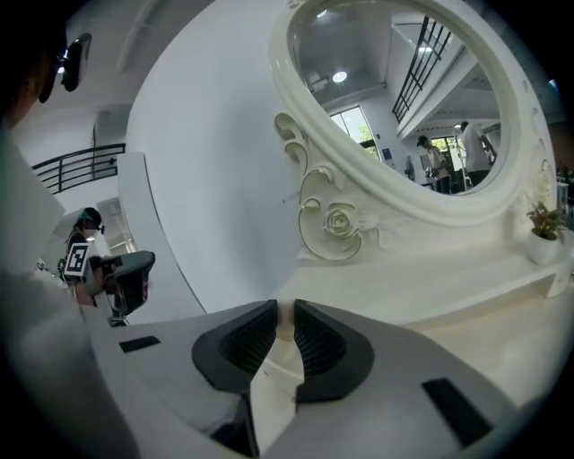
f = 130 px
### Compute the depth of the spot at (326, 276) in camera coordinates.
About 9.9 in

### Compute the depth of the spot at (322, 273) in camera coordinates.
About 10.4 in

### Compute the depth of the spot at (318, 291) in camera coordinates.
About 8.9 in

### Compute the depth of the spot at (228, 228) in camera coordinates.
About 17.3 in

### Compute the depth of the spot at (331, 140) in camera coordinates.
About 7.3 in

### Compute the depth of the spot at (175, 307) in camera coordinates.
About 32.3 in

